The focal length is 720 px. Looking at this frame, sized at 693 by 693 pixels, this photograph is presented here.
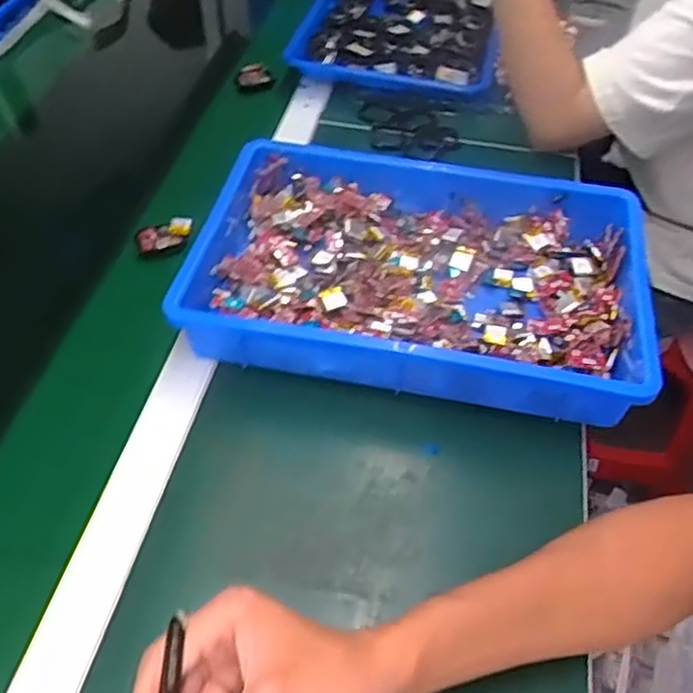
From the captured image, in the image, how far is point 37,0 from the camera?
3.196 ft

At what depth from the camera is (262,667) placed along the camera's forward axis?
0.345 meters

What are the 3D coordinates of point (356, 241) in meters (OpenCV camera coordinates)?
(0.009, -0.097, 0.663)

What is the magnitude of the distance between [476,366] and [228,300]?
0.217m

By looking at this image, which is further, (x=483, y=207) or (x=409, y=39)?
(x=409, y=39)

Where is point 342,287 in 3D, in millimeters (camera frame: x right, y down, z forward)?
(-4, -50, 609)

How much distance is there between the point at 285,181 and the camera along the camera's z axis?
70.5 centimetres

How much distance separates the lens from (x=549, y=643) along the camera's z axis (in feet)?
1.358

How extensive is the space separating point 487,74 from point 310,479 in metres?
0.570

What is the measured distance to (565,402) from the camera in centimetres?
53.1

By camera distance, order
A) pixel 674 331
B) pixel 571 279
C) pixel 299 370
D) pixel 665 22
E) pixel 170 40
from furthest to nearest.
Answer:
1. pixel 170 40
2. pixel 674 331
3. pixel 665 22
4. pixel 571 279
5. pixel 299 370

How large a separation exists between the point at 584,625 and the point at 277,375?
0.288m

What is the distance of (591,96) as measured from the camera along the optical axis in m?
0.752

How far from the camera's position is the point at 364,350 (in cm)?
53.0

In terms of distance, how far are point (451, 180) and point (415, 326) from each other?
0.557 ft

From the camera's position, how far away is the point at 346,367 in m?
0.552

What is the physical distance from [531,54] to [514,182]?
0.322 metres

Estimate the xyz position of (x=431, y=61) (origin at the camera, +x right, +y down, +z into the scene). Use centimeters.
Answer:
(10.2, -34.0, 85.9)

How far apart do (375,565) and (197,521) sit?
0.401 feet

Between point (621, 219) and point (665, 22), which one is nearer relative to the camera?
point (621, 219)

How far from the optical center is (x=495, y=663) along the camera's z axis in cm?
40.2

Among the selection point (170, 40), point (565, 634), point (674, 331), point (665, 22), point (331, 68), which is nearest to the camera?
point (565, 634)

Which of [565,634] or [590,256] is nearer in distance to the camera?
[565,634]
